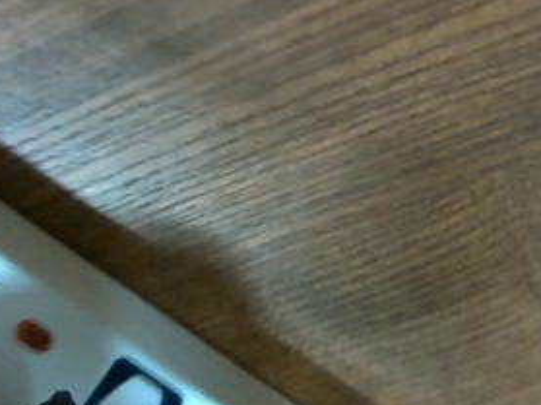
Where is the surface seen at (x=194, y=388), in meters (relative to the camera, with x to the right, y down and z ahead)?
(-0.014, 0.036, 0.127)

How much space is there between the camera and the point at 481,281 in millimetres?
126

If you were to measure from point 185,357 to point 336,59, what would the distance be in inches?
2.68

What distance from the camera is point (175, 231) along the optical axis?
142 mm

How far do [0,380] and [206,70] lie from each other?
0.236ft

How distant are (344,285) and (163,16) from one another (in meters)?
0.067

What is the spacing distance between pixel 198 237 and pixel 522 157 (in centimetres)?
7.0

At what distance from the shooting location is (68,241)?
0.149m

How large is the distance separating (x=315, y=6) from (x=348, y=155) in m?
0.030

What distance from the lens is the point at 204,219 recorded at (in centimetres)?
14.0

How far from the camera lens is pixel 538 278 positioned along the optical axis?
0.402ft

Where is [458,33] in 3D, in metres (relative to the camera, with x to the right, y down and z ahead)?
(0.037, -0.033, 0.119)

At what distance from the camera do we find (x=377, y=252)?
0.130 metres

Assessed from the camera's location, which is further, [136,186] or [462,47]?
[136,186]

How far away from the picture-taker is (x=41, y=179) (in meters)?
0.148

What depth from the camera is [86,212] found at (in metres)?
0.146

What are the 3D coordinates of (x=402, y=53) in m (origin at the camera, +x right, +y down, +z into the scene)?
(0.026, -0.030, 0.122)

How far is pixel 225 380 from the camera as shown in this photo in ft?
0.439

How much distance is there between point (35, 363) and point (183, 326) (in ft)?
0.099

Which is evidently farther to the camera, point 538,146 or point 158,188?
point 158,188

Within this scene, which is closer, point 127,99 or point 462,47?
point 462,47
